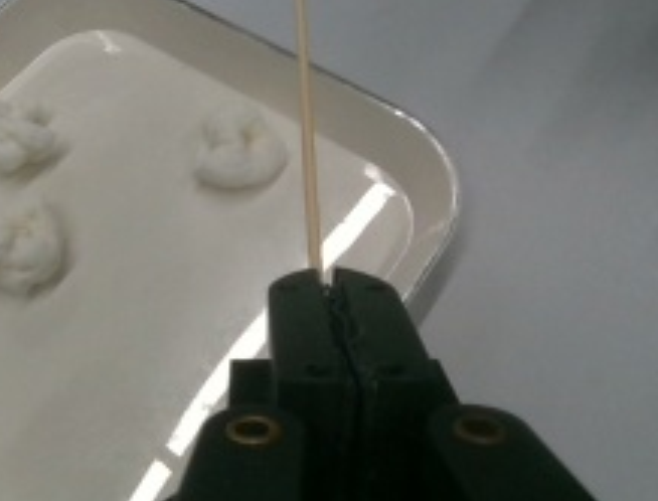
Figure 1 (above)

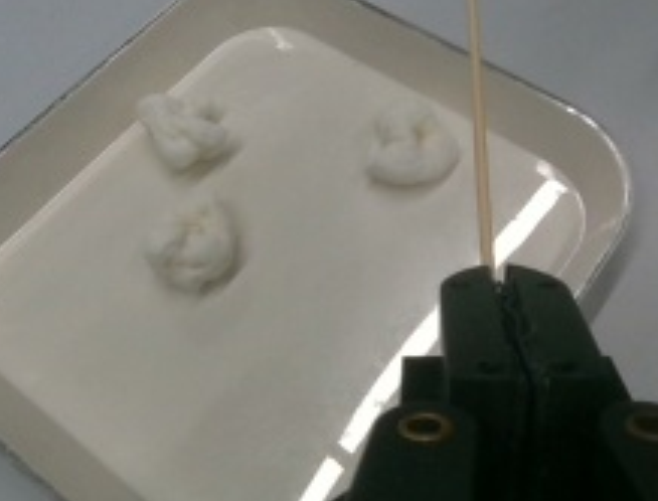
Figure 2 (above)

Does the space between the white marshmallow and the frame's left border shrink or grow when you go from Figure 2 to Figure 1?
Shrink
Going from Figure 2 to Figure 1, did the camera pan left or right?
Right
